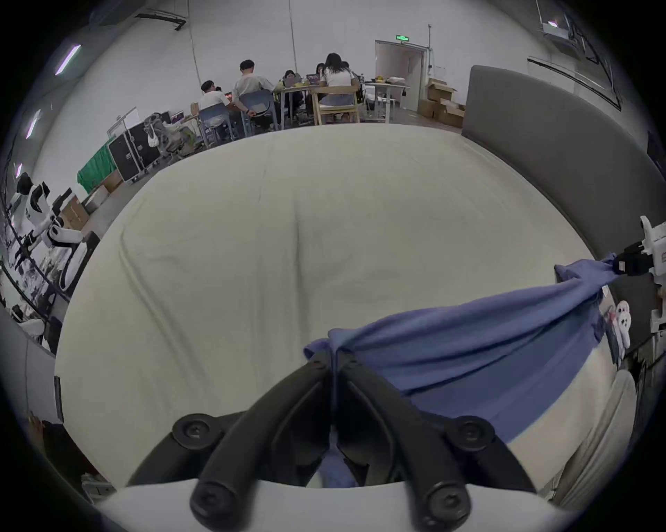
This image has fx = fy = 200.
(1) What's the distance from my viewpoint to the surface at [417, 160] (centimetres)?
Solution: 54.2 cm
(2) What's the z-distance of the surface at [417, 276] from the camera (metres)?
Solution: 0.281 m
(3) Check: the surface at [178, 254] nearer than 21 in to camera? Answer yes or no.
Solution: yes
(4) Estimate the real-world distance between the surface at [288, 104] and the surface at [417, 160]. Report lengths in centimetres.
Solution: 367.6 cm
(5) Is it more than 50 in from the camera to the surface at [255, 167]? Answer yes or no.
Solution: no
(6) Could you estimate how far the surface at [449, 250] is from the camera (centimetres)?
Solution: 30.8 cm
